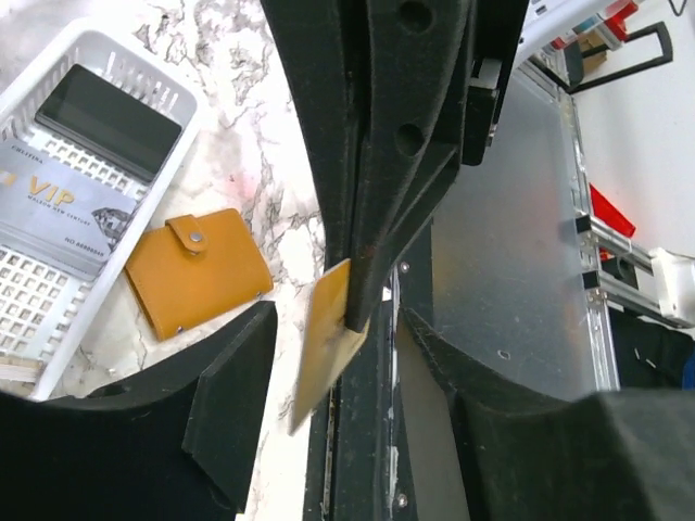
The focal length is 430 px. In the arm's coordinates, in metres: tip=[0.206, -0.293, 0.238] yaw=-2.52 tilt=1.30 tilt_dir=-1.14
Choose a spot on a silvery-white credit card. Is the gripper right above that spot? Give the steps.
Silvery-white credit card: at (54, 208)
Spot straight below the gripper: (332, 319)
Error right in the image ≈ -0.099 m
Error up in the image ≈ 0.102 m
Image right, in the arm's axes = (cos(yaw), sin(yaw)) = (cos(-2.52), sin(-2.52)) = (-0.813, -0.582)
Image up, in the arm's axes = (-sin(yaw), cos(yaw)) = (0.582, -0.813)
Move = error right · image right + error up · image up = -0.099 · (-0.813, -0.582) + 0.102 · (0.582, -0.813) = (0.140, -0.025) m
Target = tip + move = (0.206, -0.293) + (0.140, -0.025) = (0.346, -0.318) m
Length of the move = √(0.140² + (-0.025)²) = 0.142 m
Lined up (within 0.02 m)? 0.142 ≥ 0.02, so no
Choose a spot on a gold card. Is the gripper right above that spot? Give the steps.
Gold card: at (331, 344)
Spot straight below the gripper: (332, 319)
Error right in the image ≈ 0.002 m
Error up in the image ≈ -0.009 m
Image right, in the arm's axes = (cos(yaw), sin(yaw)) = (cos(-2.52), sin(-2.52)) = (-0.813, -0.582)
Image up, in the arm's axes = (-sin(yaw), cos(yaw)) = (0.582, -0.813)
Move = error right · image right + error up · image up = 0.002 · (-0.813, -0.582) + (-0.009) · (0.582, -0.813) = (-0.007, 0.006) m
Target = tip + move = (0.206, -0.293) + (-0.007, 0.006) = (0.199, -0.287) m
Length of the move = √((-0.007)² + 0.006²) = 0.009 m
Lined up (within 0.02 m)? 0.009 < 0.02, so yes
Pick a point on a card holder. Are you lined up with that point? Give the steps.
Card holder: at (193, 268)
Spot straight below the gripper: (332, 319)
Error right in the image ≈ -0.002 m
Error up in the image ≈ 0.081 m
Image right, in the arm's axes = (cos(yaw), sin(yaw)) = (cos(-2.52), sin(-2.52)) = (-0.813, -0.582)
Image up, in the arm's axes = (-sin(yaw), cos(yaw)) = (0.582, -0.813)
Move = error right · image right + error up · image up = -0.002 · (-0.813, -0.582) + 0.081 · (0.582, -0.813) = (0.049, -0.065) m
Target = tip + move = (0.206, -0.293) + (0.049, -0.065) = (0.255, -0.358) m
Length of the move = √(0.049² + (-0.065)²) = 0.081 m
Lined up (within 0.02 m)? 0.081 ≥ 0.02, so no
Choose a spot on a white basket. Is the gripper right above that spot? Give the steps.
White basket: at (49, 308)
Spot straight below the gripper: (332, 319)
Error right in the image ≈ -0.089 m
Error up in the image ≈ 0.039 m
Image right, in the arm's axes = (cos(yaw), sin(yaw)) = (cos(-2.52), sin(-2.52)) = (-0.813, -0.582)
Image up, in the arm's axes = (-sin(yaw), cos(yaw)) = (0.582, -0.813)
Move = error right · image right + error up · image up = -0.089 · (-0.813, -0.582) + 0.039 · (0.582, -0.813) = (0.095, 0.020) m
Target = tip + move = (0.206, -0.293) + (0.095, 0.020) = (0.301, -0.273) m
Length of the move = √(0.095² + 0.020²) = 0.097 m
Lined up (within 0.02 m)? 0.097 ≥ 0.02, so no
